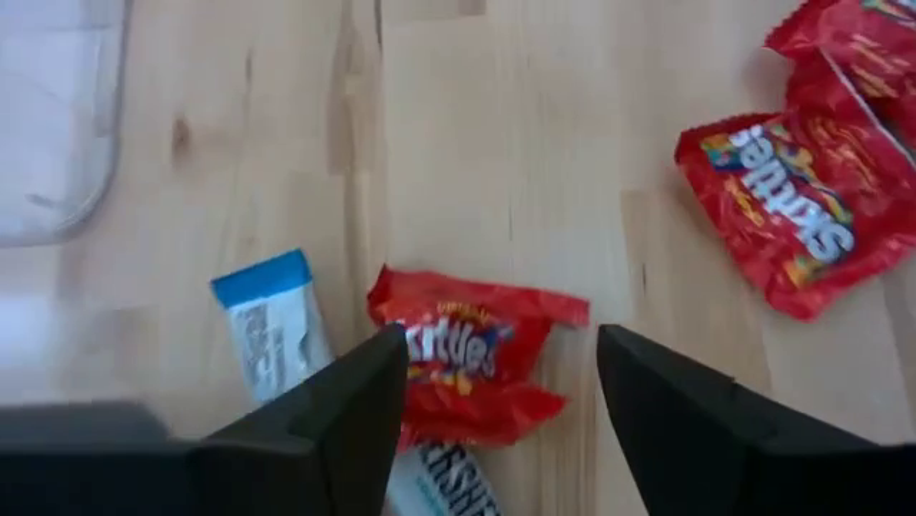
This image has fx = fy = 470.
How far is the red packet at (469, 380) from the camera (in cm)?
15.0
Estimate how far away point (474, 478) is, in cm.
15.1
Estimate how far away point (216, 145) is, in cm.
18.5
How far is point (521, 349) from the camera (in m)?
0.153
